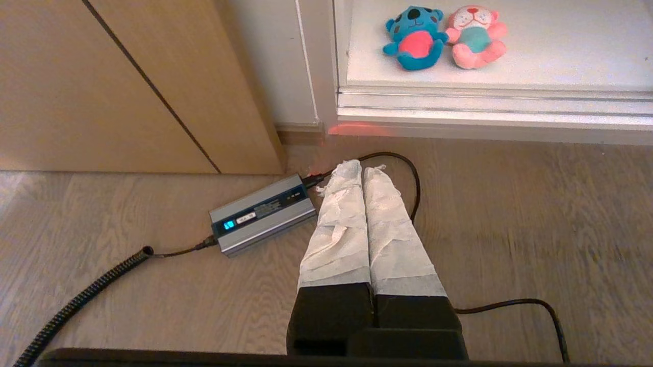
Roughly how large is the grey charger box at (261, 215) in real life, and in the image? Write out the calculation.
Real size ≈ 22.5 cm
Endpoints: (215, 237), (307, 194)
Size in pixels = sqrt((307 - 215)^2 + (237 - 194)^2) = 102 px
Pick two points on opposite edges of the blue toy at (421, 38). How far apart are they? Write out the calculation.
Real size ≈ 14.6 cm
Endpoints: (389, 35), (446, 42)
Size in pixels = sqrt((446 - 389)^2 + (42 - 35)^2) = 57 px
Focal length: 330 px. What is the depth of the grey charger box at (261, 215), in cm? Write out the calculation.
Depth = focal length * real size / size in pixels = 330 * 22.5 / 102 = 72.8 cm
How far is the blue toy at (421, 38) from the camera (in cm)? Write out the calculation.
Depth = focal length * real size / size in pixels = 330 * 14.6 / 57 = 84.5 cm
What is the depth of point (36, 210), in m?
0.866
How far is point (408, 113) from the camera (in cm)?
81.3
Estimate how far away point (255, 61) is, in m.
0.644
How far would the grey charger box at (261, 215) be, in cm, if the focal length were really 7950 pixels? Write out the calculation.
Depth = focal length * real size / size in pixels = 7950 * 22.5 / 102 = 1753.7 cm
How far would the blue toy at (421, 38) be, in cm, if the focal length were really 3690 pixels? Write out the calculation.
Depth = focal length * real size / size in pixels = 3690 * 14.6 / 57 = 945.2 cm
